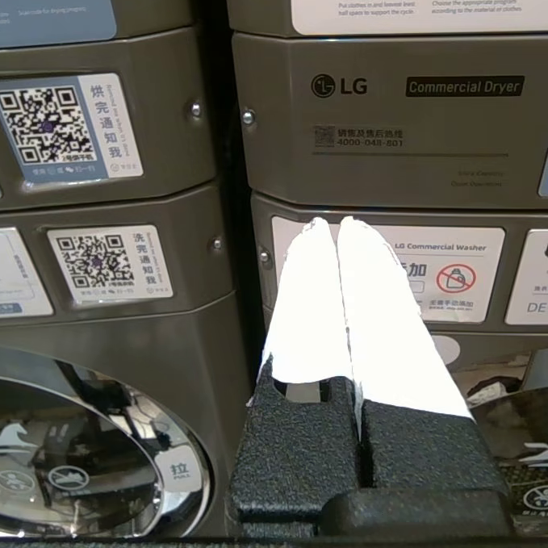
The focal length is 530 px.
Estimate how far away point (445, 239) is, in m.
0.444
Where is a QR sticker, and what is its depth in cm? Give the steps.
Pixel: (43, 115)
Opposite edges: (9, 129), (87, 122)
Size in pixels = √((87 - 9)² + (129 - 122)²) = 78 px
Actual size ≈ 6.3 cm
Depth = focal length · actual size / size in pixels = 530 · 6.3 / 78 = 42.8 cm
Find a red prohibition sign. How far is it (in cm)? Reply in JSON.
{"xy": [456, 278], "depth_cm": 46.9}
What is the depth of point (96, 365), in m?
0.590
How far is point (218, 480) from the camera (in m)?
0.750
